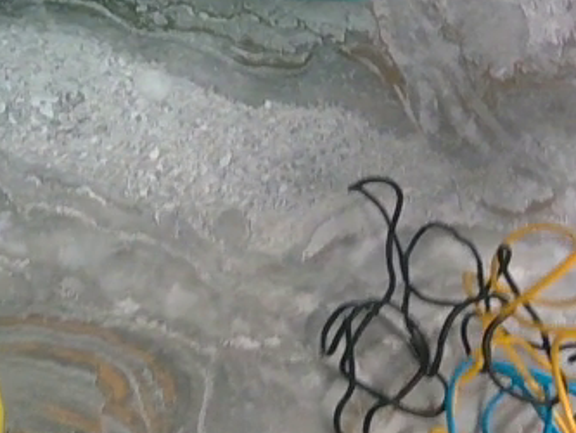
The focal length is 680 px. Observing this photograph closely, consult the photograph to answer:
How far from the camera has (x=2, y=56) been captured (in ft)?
0.668

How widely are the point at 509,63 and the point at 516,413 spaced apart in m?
0.159

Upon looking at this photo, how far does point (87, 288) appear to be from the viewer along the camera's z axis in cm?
18.3

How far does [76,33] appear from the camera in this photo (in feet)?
0.714

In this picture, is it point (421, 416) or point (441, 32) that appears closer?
point (421, 416)

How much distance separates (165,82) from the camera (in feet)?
0.730

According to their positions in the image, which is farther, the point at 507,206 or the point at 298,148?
the point at 507,206

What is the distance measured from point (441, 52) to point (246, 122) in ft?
0.348

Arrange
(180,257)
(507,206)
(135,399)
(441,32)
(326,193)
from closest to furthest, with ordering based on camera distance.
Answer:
(135,399)
(180,257)
(326,193)
(507,206)
(441,32)

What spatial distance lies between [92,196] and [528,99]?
0.196 meters

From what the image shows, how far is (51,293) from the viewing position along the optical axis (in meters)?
0.179

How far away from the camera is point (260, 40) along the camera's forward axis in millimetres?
247

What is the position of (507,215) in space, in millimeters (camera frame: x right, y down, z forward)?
(84, 0, 256)

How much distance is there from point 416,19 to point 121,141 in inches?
5.84

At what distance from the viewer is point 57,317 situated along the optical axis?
0.177m

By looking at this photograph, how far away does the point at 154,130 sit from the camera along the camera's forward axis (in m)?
0.213

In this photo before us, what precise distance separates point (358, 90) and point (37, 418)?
0.155m

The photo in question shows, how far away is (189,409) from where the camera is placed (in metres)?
0.180

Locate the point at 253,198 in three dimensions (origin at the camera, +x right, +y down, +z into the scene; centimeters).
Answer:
(-1.1, -0.6, 21.6)

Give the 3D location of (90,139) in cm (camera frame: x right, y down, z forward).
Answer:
(-5.8, -2.3, 20.3)

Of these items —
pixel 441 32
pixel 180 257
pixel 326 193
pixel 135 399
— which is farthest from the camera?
pixel 441 32

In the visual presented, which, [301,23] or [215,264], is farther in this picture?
[301,23]

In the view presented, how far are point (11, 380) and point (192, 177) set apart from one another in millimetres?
75
